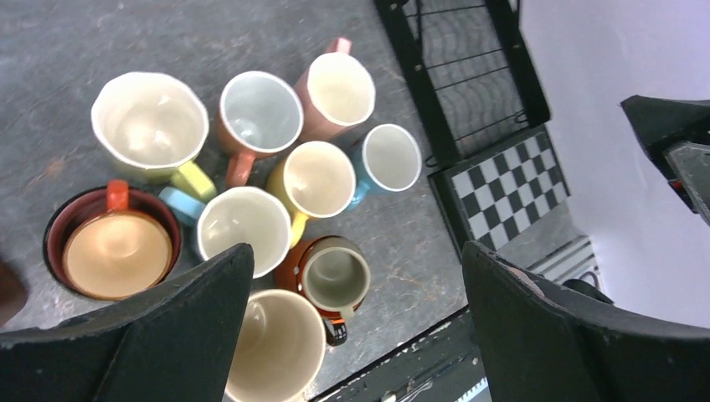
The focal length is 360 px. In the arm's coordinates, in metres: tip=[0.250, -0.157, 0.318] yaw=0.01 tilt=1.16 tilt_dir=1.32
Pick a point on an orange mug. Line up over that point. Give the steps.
Orange mug: at (333, 87)
Spot straight below the gripper: (223, 267)
Error right in the image ≈ 0.091 m
Error up in the image ≈ 0.201 m
Image right, in the arm's axes = (cos(yaw), sin(yaw)) = (cos(0.01), sin(0.01)) = (1.000, 0.010)
Image up, in the arm's axes = (-sin(yaw), cos(yaw)) = (-0.010, 1.000)
Move = error right × image right + error up × image up = 0.091 × (1.000, 0.010) + 0.201 × (-0.010, 1.000) = (0.089, 0.202) m
New position = tip + move = (0.250, -0.157) + (0.089, 0.202) = (0.339, 0.045) m
Length of the move = √(0.089² + 0.202²) = 0.221 m
Lined up before moving (within 0.02 m)? 0.221 ≥ 0.02, so no
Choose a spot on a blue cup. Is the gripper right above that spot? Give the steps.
Blue cup: at (385, 154)
Spot straight below the gripper: (223, 267)
Error right in the image ≈ 0.173 m
Error up in the image ≈ 0.139 m
Image right, in the arm's axes = (cos(yaw), sin(yaw)) = (cos(0.01), sin(0.01)) = (1.000, 0.010)
Image up, in the arm's axes = (-sin(yaw), cos(yaw)) = (-0.010, 1.000)
Move = error right × image right + error up × image up = 0.173 × (1.000, 0.010) + 0.139 × (-0.010, 1.000) = (0.172, 0.141) m
New position = tip + move = (0.250, -0.157) + (0.172, 0.141) = (0.422, -0.016) m
Length of the move = √(0.172² + 0.141²) = 0.222 m
Lined up (within 0.02 m)? 0.222 ≥ 0.02, so no
